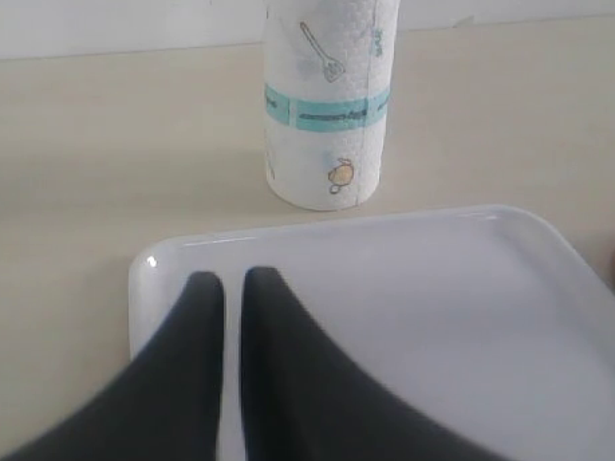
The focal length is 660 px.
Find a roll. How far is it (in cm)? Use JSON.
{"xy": [331, 40], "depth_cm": 37.9}
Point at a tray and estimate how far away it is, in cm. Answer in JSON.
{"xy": [449, 323], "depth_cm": 35.7}
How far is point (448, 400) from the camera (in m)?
0.317
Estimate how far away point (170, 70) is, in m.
0.633
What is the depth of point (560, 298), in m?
0.371
